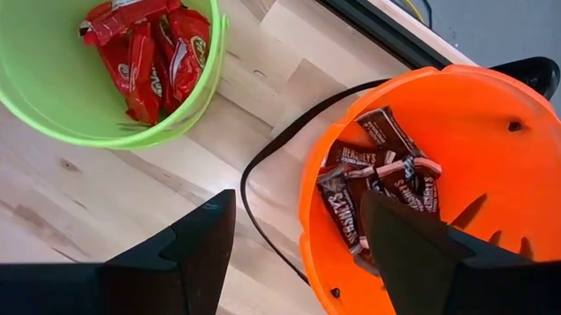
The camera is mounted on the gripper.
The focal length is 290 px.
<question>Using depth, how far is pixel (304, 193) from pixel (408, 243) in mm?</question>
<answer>88</answer>
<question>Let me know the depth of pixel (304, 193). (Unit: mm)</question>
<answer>161</answer>
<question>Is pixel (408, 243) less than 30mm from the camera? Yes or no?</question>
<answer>no</answer>
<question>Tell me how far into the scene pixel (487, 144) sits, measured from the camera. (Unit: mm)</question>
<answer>216</answer>
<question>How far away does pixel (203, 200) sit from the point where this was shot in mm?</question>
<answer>297</answer>
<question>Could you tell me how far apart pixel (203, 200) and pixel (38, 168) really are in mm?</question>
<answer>171</answer>
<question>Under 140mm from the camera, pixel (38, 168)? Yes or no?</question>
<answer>no</answer>
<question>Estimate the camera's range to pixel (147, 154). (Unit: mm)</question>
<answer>292</answer>
